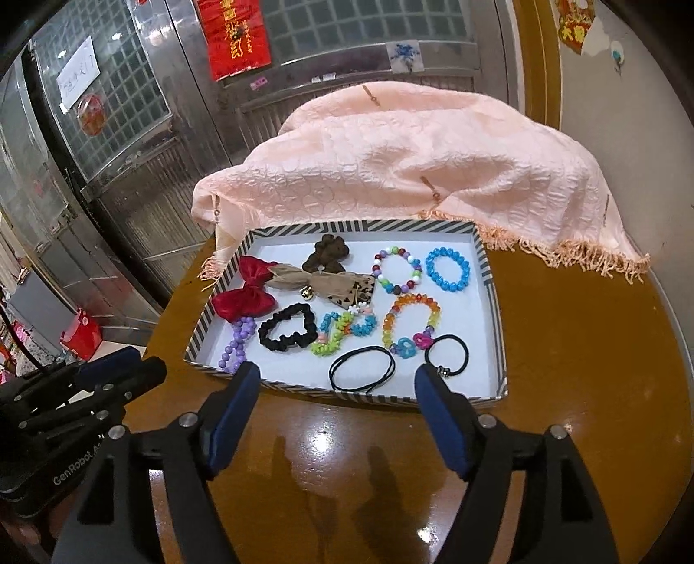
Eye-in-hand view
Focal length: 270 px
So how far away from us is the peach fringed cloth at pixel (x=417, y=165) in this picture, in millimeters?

Approx. 349 millimeters

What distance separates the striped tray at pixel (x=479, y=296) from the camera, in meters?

Approx. 0.272 meters

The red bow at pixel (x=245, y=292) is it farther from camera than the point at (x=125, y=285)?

No

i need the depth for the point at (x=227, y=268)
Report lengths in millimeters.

Approx. 347 millimeters

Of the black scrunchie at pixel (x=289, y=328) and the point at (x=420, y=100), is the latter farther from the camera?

Yes

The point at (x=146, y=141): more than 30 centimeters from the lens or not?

Yes

